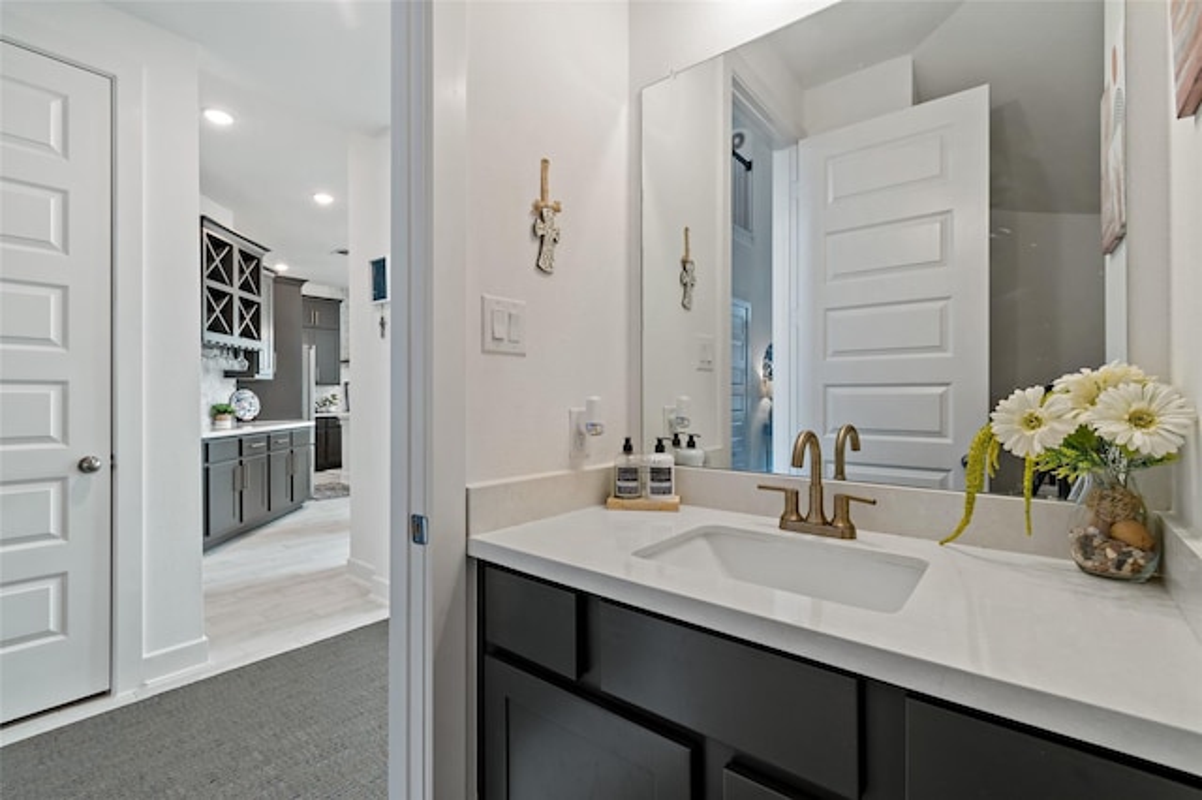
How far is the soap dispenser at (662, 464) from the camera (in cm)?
143.7
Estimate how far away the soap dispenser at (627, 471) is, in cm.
145.4
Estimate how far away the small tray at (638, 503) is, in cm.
141.7
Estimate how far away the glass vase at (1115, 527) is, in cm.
84.1
